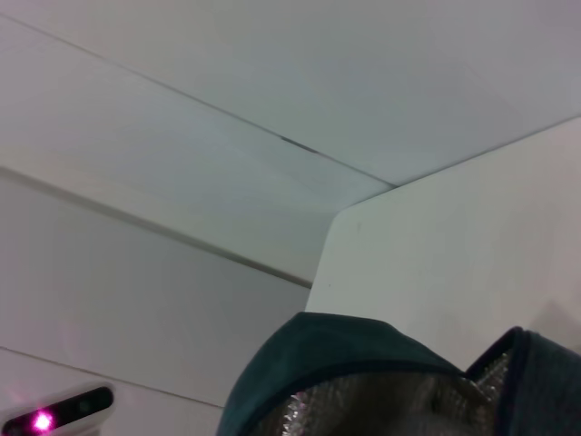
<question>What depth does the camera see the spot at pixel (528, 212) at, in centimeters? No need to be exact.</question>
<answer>42</answer>
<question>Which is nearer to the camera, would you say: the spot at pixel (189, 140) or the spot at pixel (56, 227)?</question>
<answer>spot at pixel (189, 140)</answer>
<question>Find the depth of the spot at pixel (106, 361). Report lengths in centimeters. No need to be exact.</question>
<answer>122</answer>
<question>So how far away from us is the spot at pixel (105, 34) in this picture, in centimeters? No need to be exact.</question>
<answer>48</answer>
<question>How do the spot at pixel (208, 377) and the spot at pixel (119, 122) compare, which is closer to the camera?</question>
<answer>spot at pixel (119, 122)</answer>
